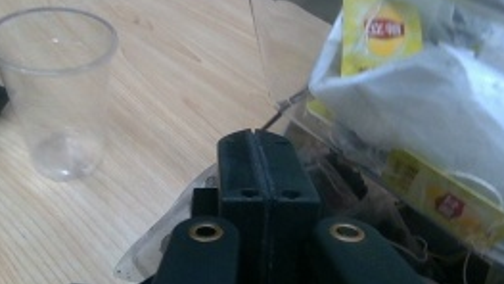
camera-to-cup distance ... 22 cm
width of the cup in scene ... 6 cm
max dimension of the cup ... 10 cm
